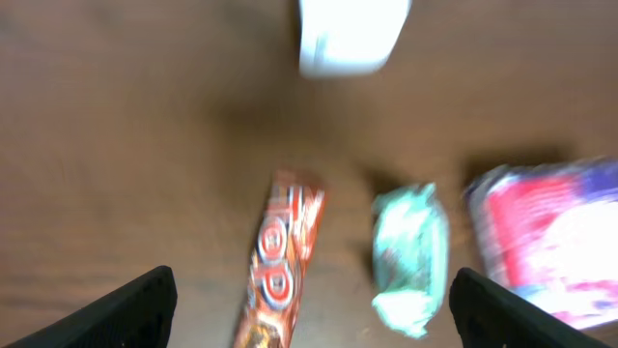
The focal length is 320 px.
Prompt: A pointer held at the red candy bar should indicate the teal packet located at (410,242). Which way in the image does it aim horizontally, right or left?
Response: right

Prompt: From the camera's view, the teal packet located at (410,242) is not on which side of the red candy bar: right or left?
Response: left

